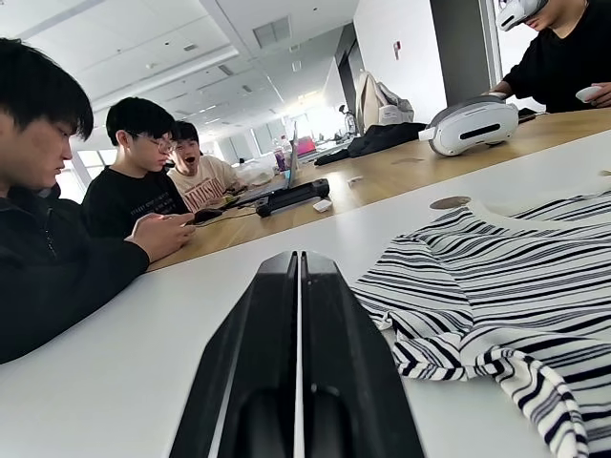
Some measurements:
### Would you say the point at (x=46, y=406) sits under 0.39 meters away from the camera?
yes

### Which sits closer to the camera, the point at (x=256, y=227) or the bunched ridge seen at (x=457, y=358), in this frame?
bunched ridge seen at (x=457, y=358)

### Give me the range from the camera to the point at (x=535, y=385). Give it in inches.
5.4

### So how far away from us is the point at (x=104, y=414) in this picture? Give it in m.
0.232

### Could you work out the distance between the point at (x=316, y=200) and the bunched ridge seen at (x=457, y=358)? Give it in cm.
61.8

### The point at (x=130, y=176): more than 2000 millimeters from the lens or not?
no

